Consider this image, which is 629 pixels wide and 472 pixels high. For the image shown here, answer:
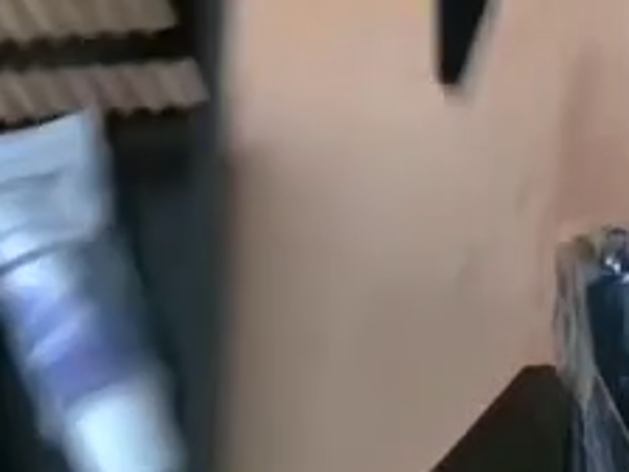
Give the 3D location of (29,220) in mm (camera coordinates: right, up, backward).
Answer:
(-59, 3, -216)

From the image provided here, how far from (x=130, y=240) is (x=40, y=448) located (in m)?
0.05

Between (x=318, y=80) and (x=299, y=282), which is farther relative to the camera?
(x=318, y=80)

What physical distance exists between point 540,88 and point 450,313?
0.07 m

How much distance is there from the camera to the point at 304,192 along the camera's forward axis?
23.1 cm

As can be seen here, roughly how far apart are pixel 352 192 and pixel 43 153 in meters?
0.07

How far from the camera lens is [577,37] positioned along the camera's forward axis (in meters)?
0.24

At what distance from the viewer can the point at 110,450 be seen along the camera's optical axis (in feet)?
0.61

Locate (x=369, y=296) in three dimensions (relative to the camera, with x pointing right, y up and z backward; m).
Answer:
(0.013, -0.014, -0.215)

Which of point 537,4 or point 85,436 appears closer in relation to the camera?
point 85,436

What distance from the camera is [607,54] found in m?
0.23

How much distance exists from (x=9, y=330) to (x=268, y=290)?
57mm

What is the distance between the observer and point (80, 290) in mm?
200

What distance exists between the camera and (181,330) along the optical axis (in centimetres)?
21.8

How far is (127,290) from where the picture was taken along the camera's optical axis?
20.9 cm

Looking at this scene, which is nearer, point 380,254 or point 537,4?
point 380,254

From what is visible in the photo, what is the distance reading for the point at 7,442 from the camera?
213 millimetres

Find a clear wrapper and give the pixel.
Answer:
[616, 310]
